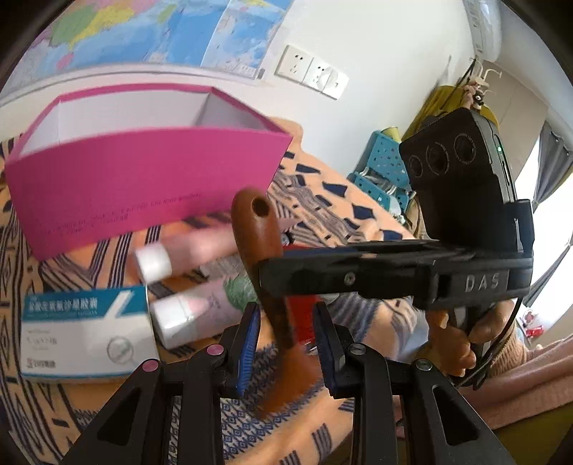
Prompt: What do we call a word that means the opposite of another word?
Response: A word with the opposite meaning is called an antonym.

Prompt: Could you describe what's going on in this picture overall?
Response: A black gripper reaches over a table covered with a patterned cloth, where an open box, some bottles or tubes and a few other items are laid out. A hand is holding the device from the right side. Behind the table are a white wall with switches or sockets and, further off, a curtain.

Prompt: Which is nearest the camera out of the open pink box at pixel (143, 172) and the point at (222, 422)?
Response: the point at (222, 422)

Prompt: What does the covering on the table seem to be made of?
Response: Patterned fabric

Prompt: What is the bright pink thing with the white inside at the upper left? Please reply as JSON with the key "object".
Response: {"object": "open box"}

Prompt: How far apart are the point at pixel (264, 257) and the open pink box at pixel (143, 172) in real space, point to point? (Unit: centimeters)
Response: approx. 13.7 cm

